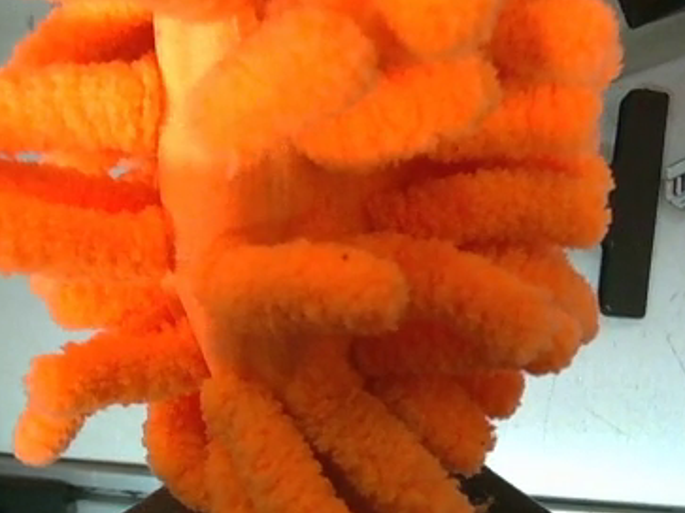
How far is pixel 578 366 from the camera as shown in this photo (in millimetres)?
340

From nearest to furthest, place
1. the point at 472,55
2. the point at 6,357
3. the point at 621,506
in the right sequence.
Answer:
the point at 472,55 → the point at 621,506 → the point at 6,357

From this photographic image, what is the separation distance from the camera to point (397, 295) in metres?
0.068

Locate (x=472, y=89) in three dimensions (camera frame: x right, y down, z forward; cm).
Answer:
(1.1, -1.4, 6.7)

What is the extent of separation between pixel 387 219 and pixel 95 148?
0.029 meters

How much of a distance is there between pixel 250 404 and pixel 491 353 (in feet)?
0.080

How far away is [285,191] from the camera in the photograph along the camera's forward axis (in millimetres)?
71

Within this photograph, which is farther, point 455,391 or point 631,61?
point 631,61

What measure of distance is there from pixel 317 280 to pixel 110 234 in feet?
0.069

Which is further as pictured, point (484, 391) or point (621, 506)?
point (621, 506)

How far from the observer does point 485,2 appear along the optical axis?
0.063 m

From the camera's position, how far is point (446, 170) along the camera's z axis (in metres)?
0.079

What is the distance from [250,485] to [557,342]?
0.034 metres

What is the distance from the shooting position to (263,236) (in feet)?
0.238

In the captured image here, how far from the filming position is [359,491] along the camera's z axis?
72mm

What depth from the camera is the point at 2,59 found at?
42.3cm

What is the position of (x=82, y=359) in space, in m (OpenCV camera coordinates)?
(-0.027, 0.011, 0.078)

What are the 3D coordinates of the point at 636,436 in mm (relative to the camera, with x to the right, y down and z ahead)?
(135, 83, 333)

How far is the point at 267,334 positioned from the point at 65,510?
0.378 meters

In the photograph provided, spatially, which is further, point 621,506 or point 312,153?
point 621,506

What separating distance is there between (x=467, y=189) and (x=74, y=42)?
0.139 ft

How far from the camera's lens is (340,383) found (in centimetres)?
7.4

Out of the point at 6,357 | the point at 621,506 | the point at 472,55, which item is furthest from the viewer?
the point at 6,357
